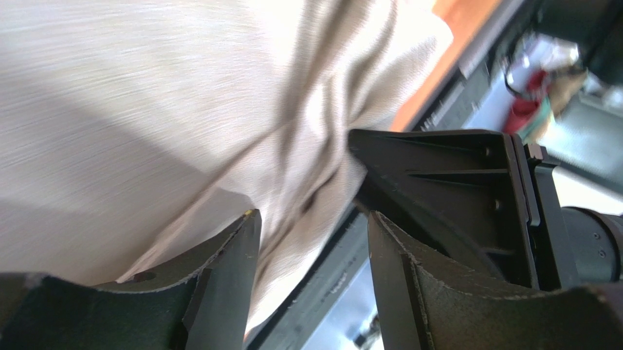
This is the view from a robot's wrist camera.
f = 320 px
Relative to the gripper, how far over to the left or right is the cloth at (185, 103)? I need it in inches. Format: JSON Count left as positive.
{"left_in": 1.7}
